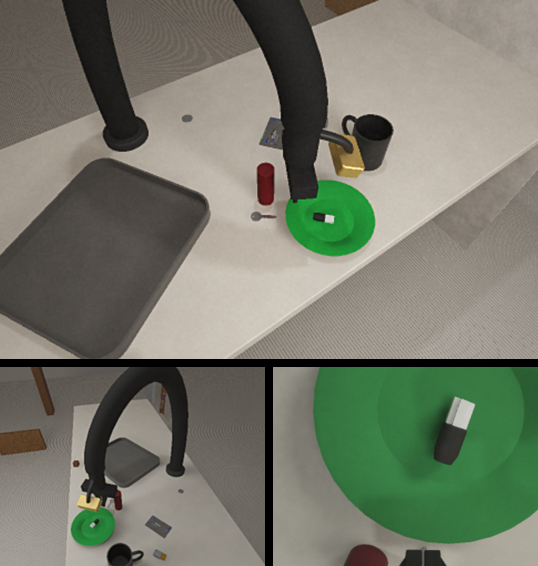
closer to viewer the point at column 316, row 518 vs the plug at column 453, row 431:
the plug at column 453, row 431
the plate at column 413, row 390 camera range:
134 mm
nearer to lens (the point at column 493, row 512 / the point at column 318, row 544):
the point at column 493, row 512
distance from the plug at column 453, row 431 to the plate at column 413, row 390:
34 mm
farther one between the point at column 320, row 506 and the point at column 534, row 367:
the point at column 320, row 506
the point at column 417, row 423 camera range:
139 mm
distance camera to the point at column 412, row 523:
143 mm
